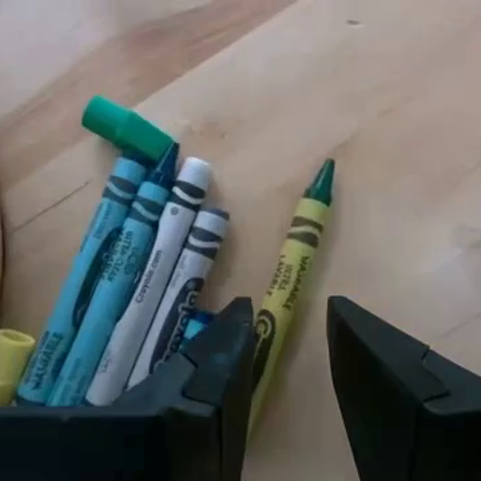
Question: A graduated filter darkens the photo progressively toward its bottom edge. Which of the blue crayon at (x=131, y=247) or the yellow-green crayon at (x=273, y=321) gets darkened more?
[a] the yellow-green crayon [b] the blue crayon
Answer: [a]

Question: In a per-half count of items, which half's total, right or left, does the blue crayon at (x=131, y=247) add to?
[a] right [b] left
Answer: [b]

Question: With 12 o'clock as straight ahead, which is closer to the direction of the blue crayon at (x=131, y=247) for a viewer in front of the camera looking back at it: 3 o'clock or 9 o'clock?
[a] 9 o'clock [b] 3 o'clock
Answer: [b]

